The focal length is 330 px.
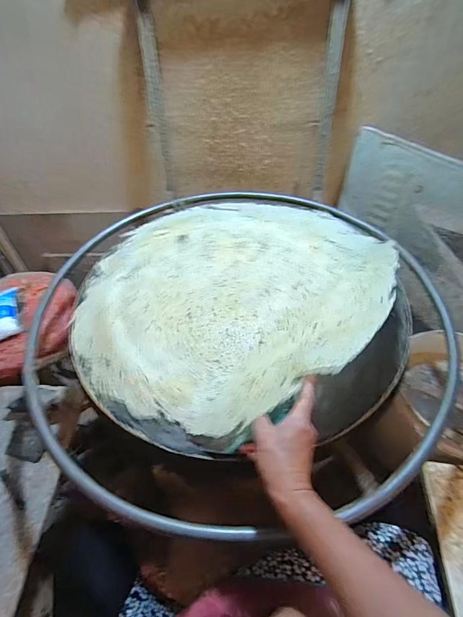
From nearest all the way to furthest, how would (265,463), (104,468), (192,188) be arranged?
(265,463), (192,188), (104,468)

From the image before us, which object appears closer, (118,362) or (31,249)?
(118,362)

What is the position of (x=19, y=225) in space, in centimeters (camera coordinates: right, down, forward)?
(-73.7, -28.7, 115.5)

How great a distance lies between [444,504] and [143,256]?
0.740 m

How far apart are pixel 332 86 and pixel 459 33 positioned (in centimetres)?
30.6

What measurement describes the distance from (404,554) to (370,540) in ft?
0.147

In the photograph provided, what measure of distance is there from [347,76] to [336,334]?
0.717 metres

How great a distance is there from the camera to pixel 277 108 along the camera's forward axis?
0.888m

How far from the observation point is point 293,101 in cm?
87.4

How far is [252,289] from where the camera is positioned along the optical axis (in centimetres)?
66.8

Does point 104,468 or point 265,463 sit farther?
point 104,468

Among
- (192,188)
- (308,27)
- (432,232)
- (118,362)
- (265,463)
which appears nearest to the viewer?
(265,463)

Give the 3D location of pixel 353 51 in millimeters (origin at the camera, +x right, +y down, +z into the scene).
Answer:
(290, -610, 791)

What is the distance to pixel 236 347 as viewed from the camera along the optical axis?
581 millimetres

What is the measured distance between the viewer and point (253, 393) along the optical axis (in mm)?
482

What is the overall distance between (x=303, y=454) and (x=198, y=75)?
88.9 cm

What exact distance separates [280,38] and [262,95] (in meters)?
0.123

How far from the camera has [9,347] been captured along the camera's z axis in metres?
0.796

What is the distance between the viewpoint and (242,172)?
101.9 cm

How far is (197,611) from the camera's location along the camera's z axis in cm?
48.9

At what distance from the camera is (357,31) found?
758 millimetres

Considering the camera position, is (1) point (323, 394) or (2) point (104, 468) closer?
(1) point (323, 394)

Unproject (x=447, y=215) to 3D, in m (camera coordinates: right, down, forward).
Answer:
(0.557, -0.239, 0.858)
